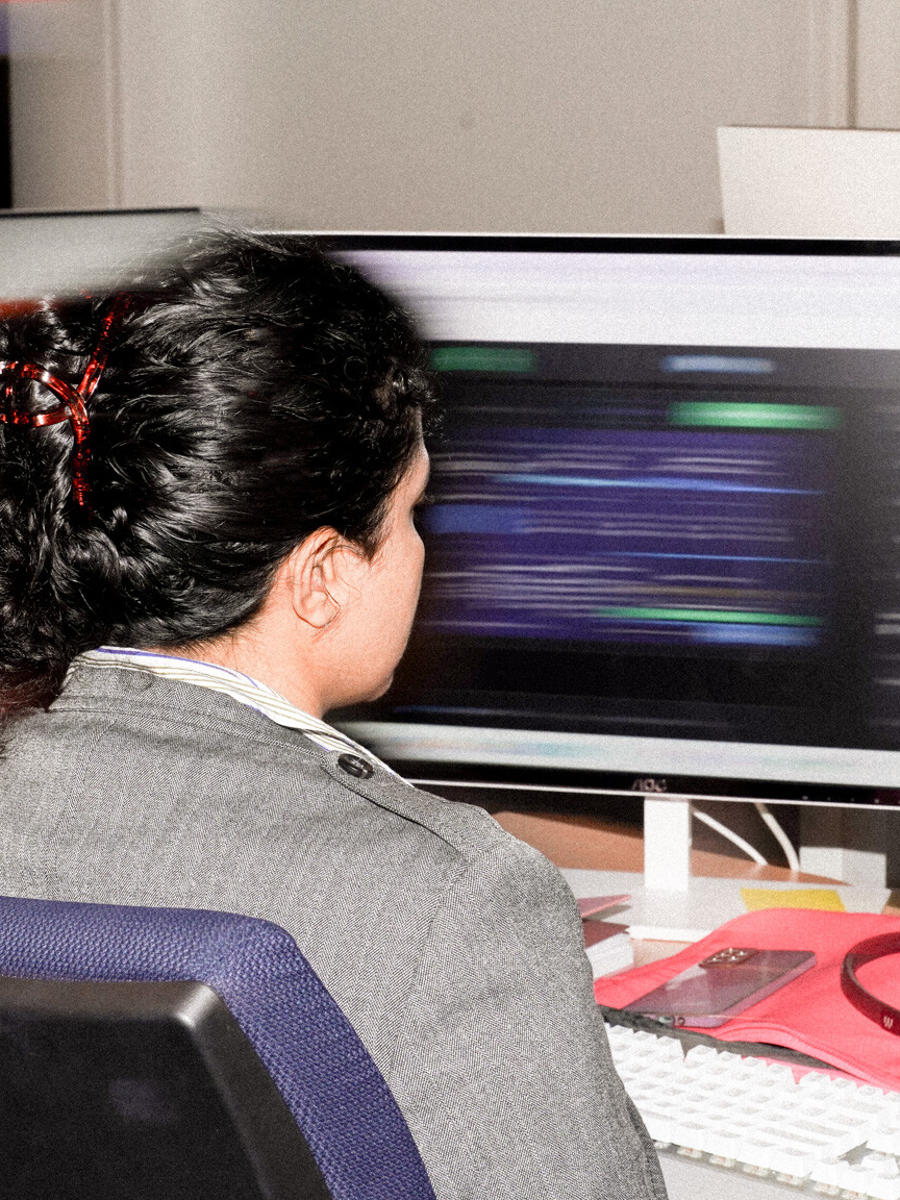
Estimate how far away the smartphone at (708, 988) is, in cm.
121.3
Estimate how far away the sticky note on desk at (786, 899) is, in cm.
139.6
